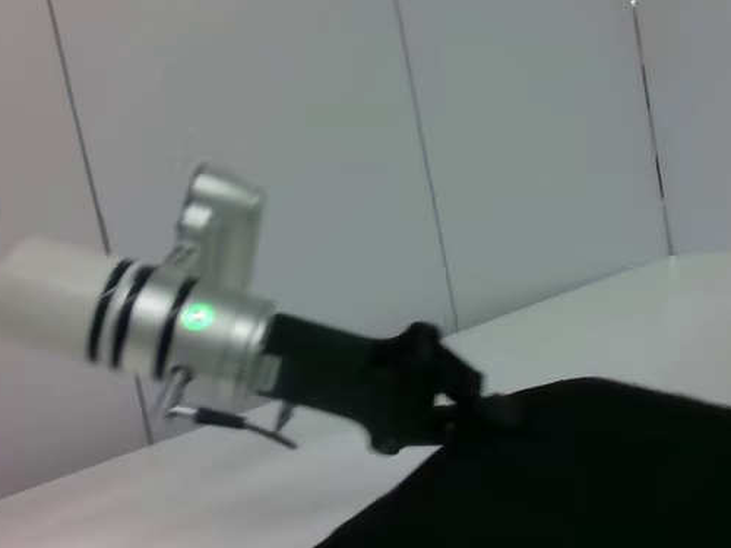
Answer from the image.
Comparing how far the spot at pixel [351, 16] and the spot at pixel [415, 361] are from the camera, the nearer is the spot at pixel [415, 361].
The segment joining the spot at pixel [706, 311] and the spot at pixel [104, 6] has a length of 68.6 centimetres.
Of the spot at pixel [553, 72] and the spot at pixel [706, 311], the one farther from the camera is the spot at pixel [553, 72].
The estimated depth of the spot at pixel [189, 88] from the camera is 93.5 centimetres.
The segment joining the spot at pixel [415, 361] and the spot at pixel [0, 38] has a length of 57.1 centimetres.
